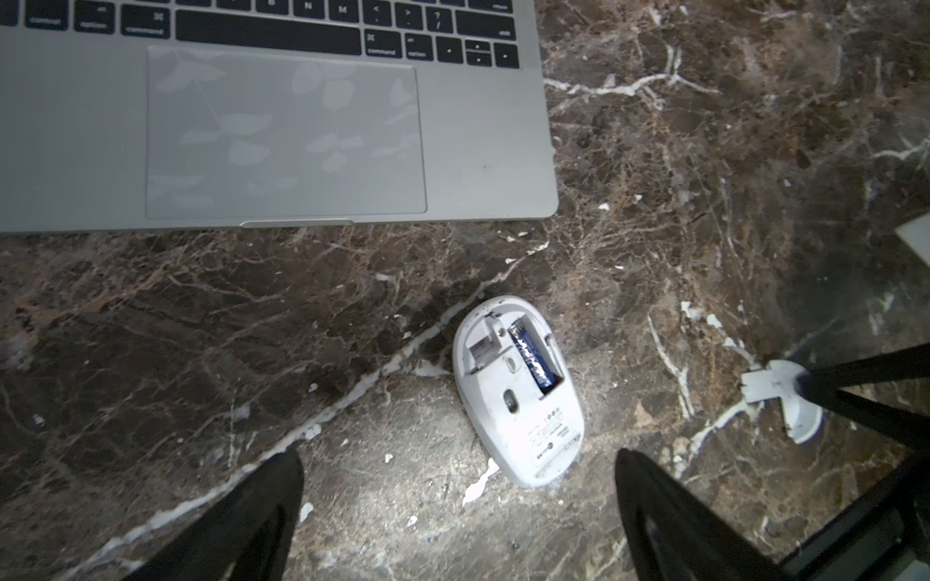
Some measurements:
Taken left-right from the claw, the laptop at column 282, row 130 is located 0.09 m left.
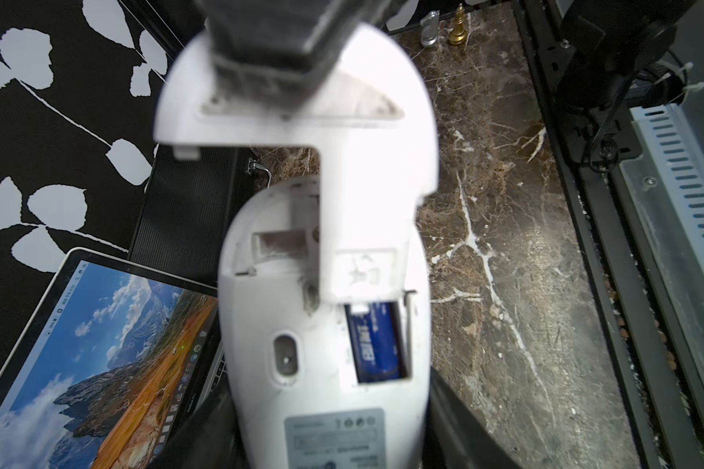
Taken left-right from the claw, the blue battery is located 0.01 m right.
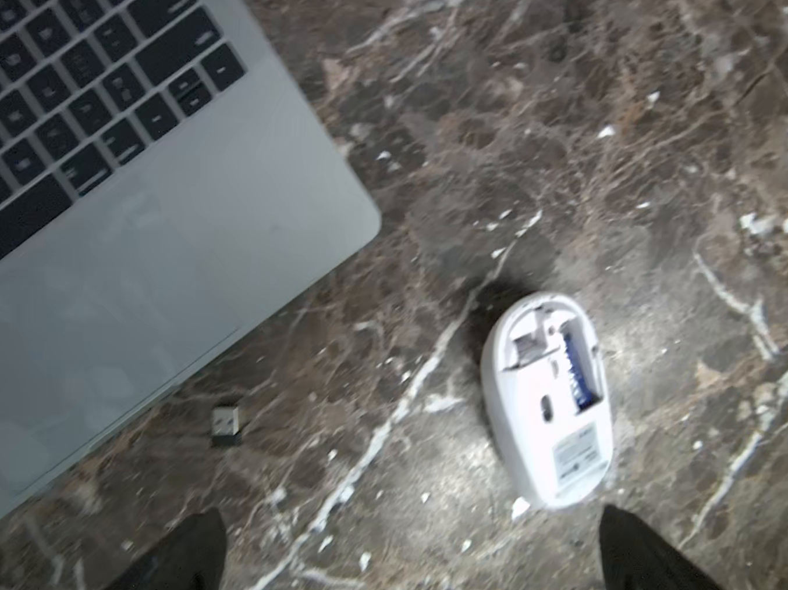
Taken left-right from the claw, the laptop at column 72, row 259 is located 0.16 m left.
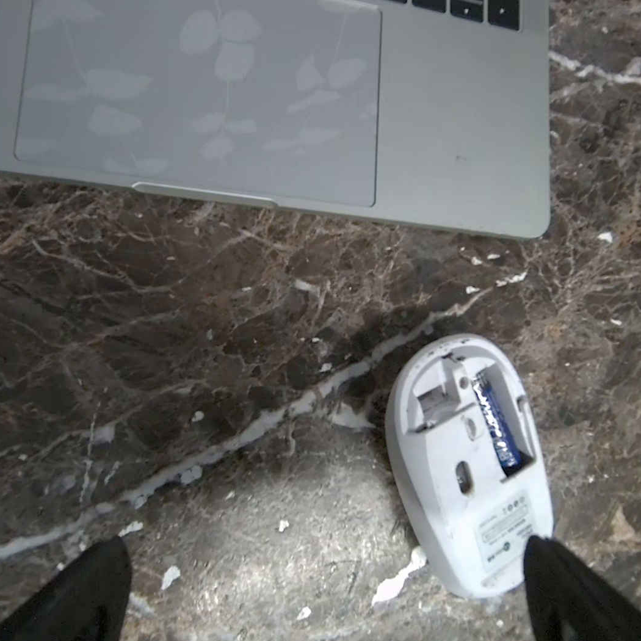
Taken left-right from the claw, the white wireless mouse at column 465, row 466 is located 0.05 m right.
